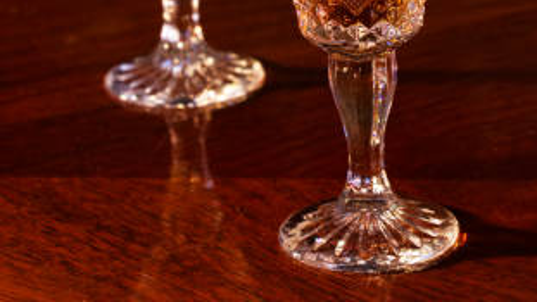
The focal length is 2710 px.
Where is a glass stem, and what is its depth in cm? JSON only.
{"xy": [363, 119], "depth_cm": 68.8}
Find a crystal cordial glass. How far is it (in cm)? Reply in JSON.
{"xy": [360, 18], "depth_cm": 67.0}
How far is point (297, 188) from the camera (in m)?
0.710
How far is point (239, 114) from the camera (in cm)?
76.5
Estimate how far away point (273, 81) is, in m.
0.787
